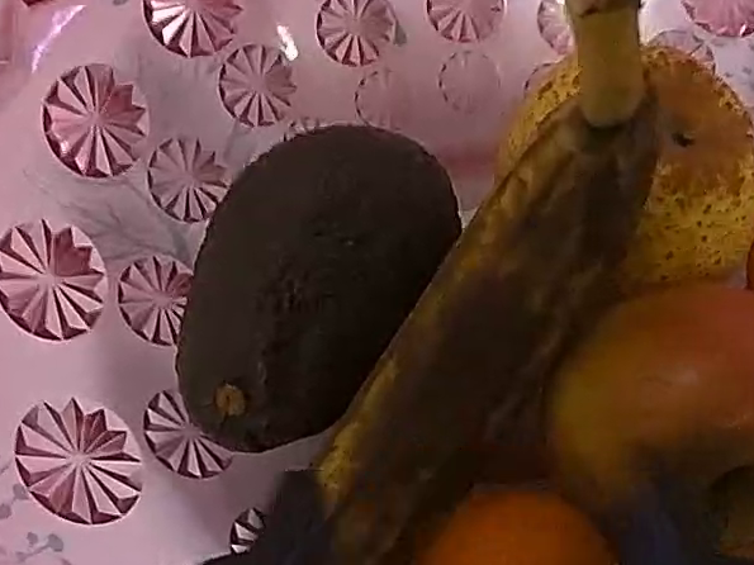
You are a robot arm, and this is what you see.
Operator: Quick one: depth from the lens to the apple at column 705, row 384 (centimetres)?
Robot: 13.5 cm
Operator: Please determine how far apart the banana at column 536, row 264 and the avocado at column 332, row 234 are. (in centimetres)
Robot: 4.5 cm
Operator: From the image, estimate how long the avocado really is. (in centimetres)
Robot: 7.6 cm
